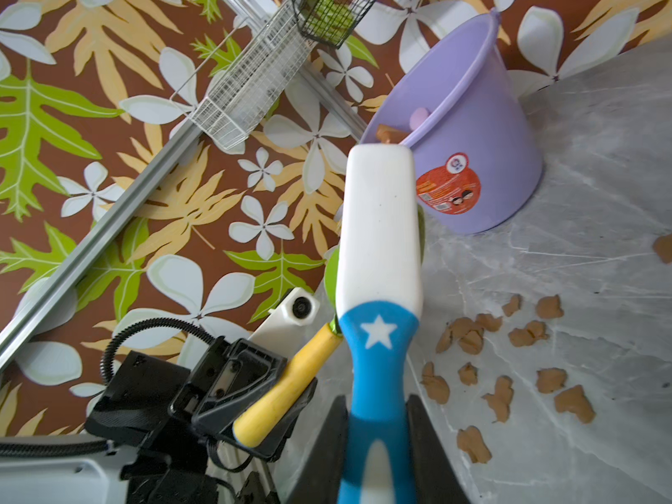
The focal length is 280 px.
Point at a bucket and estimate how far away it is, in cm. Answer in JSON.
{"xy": [476, 153], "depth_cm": 30.5}
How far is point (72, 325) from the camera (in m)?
0.50
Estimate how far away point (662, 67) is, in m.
0.33
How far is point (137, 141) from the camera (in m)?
0.55
